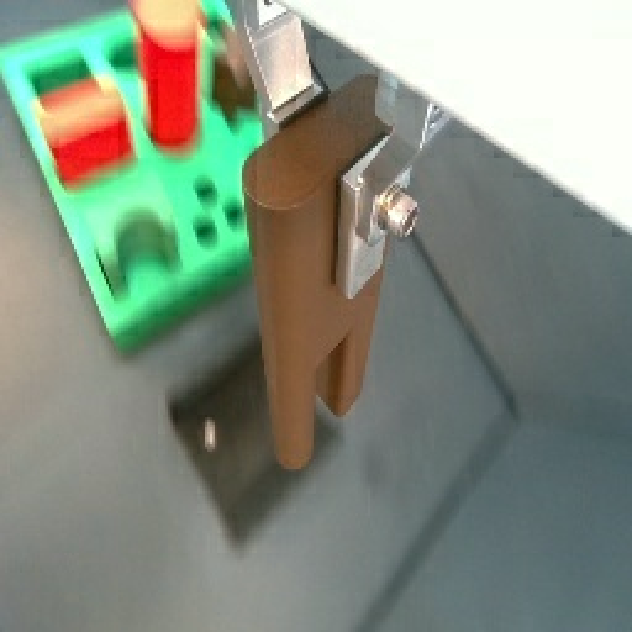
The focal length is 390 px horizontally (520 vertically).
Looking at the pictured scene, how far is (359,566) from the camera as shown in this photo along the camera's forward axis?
370 millimetres

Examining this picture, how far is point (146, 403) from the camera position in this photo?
35.5 cm

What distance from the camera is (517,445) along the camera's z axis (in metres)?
0.423

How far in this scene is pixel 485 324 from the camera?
46.4 centimetres

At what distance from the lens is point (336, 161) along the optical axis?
0.121 m

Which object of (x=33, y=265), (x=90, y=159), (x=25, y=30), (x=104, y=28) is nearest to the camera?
(x=90, y=159)

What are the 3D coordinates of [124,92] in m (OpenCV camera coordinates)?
(-0.180, -0.165, 0.374)

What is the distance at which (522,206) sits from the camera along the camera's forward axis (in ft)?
1.413

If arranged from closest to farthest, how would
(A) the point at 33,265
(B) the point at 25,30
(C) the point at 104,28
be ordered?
(A) the point at 33,265
(C) the point at 104,28
(B) the point at 25,30

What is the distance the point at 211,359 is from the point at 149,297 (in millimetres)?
78

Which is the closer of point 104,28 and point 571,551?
point 571,551

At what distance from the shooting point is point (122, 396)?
0.350m

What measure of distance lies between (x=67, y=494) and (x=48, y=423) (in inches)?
1.95

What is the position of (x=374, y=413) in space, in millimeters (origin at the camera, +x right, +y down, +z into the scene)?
(70, 79, 415)

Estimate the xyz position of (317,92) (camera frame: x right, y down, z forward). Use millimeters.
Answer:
(3, -60, 137)

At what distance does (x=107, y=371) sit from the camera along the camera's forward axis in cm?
35.2

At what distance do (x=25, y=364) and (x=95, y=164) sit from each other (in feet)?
0.477

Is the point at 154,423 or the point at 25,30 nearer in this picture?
the point at 154,423

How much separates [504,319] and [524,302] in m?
0.026

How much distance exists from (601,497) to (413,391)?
0.190 meters

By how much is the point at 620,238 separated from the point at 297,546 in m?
0.404

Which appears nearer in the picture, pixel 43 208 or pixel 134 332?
pixel 134 332

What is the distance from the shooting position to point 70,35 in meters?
0.373
